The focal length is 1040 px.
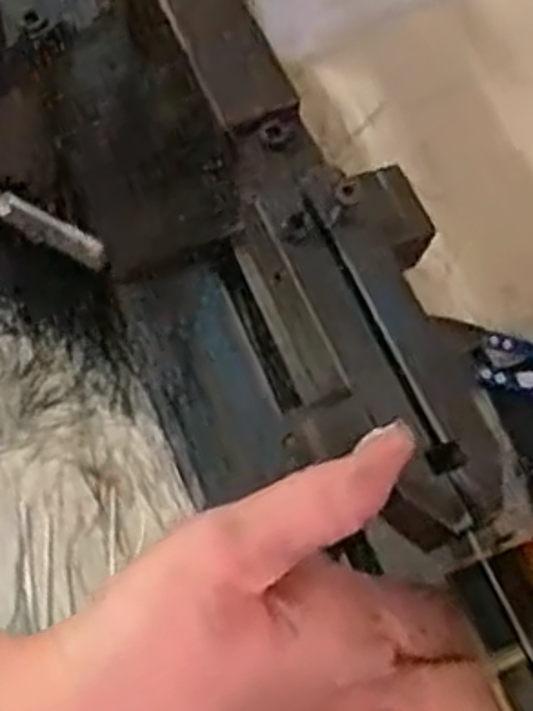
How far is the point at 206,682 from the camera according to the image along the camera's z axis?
25.3 cm

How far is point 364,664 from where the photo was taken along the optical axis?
0.28m

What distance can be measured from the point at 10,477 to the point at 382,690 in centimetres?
22.0

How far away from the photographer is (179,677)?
0.827 ft

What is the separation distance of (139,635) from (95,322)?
0.793 feet

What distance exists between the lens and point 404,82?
1.764ft

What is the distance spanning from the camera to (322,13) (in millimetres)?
532

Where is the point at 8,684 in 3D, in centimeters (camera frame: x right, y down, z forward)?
(-6.2, 7.8, 25.7)

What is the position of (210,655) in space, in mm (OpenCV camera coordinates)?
(-14, 69, 254)

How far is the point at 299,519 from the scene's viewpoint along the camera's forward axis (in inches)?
10.35

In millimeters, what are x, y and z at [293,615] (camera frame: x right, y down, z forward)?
(6, 64, 270)

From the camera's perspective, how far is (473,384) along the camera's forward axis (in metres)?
0.48

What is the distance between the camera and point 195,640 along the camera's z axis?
25.3 cm

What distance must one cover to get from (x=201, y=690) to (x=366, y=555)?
6.6 centimetres

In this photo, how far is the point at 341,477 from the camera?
267mm
